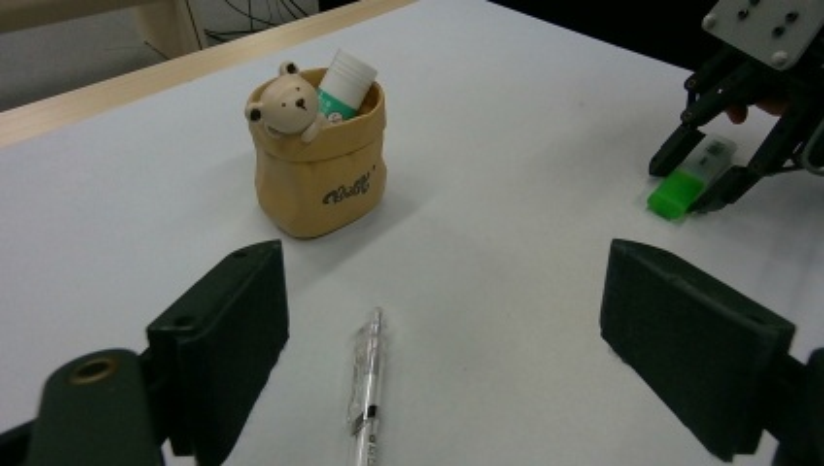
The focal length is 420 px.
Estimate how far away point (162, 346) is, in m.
0.06
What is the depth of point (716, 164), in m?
0.32
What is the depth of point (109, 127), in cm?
33.6
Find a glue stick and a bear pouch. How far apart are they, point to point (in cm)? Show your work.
Glue stick: at (350, 74), depth ≈ 23.5 cm
Bear pouch: at (319, 177), depth ≈ 23.5 cm
Difference across the image ≈ 6.0 cm
Depth difference = 23.5 - 23.5 = 0.0 cm
Total distance = sqrt(difference across the image^2 + depth difference^2) = sqrt(6.0^2 + 0.0^2) = 6.0 cm
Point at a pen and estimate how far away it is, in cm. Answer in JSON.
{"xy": [362, 418], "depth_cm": 18.8}
